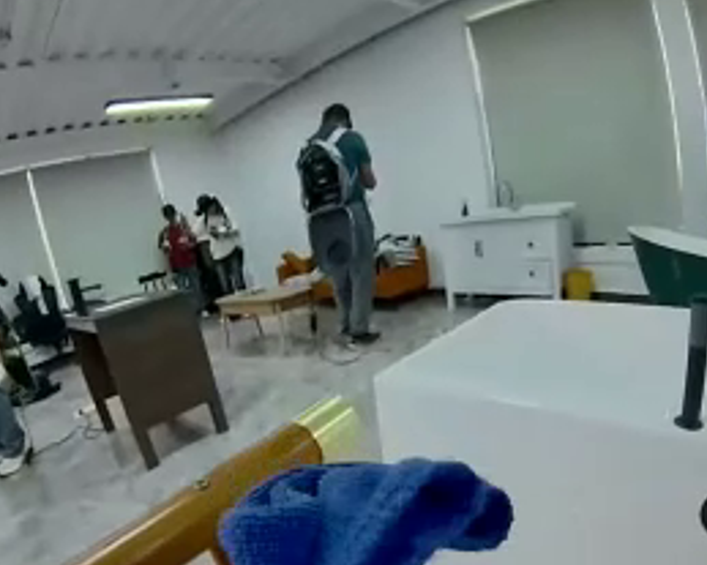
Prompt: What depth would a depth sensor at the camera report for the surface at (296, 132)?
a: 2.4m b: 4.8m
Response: b

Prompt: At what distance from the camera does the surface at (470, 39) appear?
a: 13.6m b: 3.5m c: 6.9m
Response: b

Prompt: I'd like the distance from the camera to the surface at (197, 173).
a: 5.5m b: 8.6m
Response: a

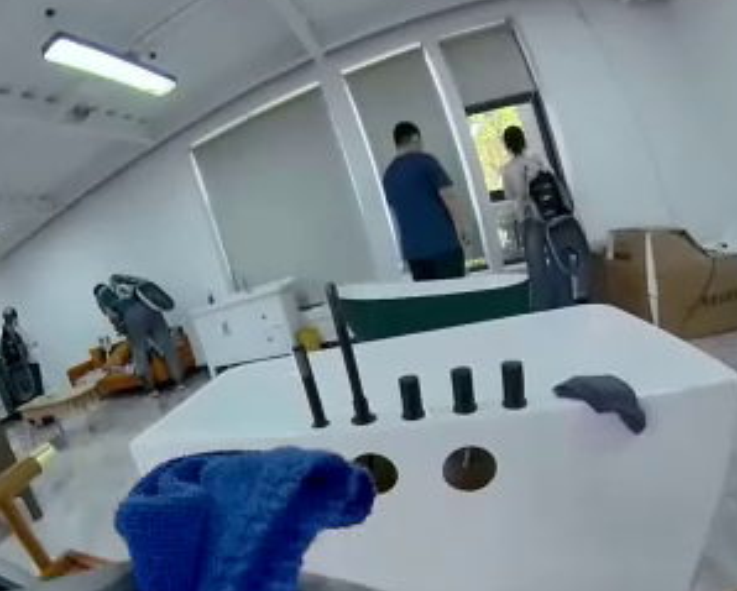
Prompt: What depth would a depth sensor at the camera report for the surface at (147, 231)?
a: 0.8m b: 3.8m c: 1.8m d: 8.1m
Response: b

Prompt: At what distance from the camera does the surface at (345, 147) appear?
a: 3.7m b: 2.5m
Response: a

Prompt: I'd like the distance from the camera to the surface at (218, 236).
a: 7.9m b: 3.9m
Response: b

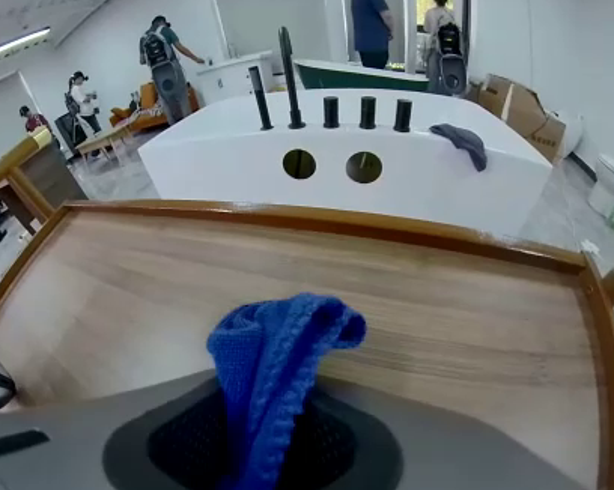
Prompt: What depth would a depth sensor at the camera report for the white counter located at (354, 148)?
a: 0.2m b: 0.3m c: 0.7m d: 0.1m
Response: c

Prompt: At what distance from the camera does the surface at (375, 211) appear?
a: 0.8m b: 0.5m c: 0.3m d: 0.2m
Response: a

